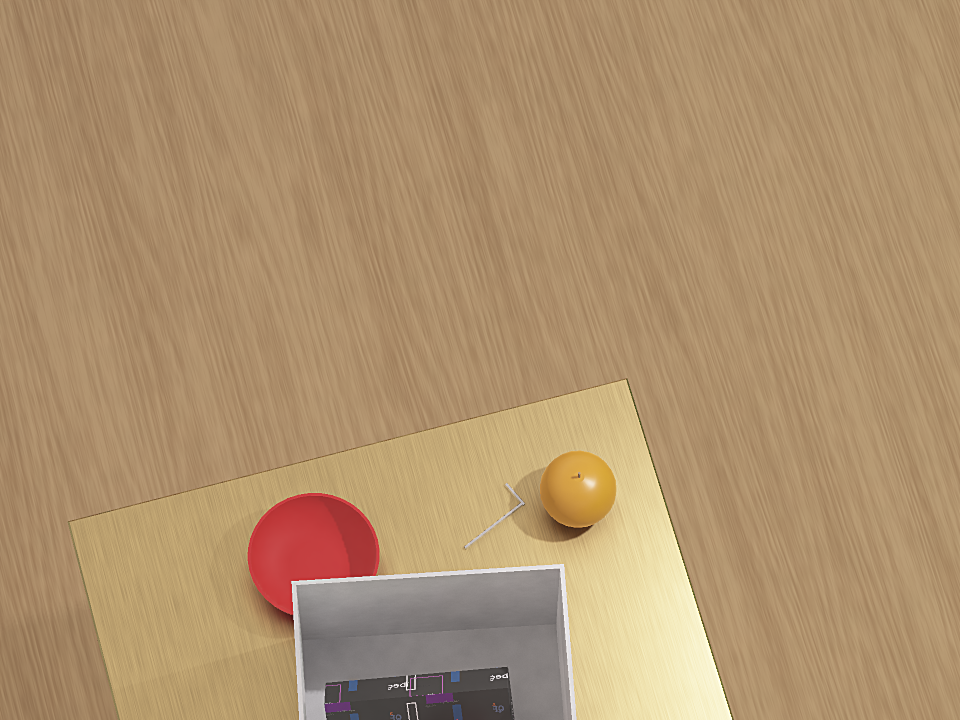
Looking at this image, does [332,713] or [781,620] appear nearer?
[332,713]

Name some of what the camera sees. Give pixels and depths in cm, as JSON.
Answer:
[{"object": "hex key", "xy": [501, 519], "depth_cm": 425.3}]

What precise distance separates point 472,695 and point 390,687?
0.266 feet

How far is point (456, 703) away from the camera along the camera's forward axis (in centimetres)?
407.7

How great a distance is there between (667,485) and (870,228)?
0.435 meters

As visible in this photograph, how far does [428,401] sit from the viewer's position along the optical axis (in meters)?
5.295

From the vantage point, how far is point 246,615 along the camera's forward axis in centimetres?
421.8

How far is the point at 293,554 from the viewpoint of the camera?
4.238 m

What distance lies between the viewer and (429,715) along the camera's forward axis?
13.398 feet

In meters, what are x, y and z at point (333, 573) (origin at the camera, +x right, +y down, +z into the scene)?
(-0.146, 0.212, 4.230)

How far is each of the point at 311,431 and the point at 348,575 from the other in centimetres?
106.0

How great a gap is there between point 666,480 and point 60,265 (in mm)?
811

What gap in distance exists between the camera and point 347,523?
4.239 m

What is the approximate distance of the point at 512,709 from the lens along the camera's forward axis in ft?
13.479

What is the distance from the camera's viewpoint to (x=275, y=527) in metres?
4.236

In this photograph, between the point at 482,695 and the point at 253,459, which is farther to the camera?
the point at 253,459

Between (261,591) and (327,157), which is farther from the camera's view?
(327,157)

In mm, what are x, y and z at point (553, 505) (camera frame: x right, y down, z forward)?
(73, 144, 4208)
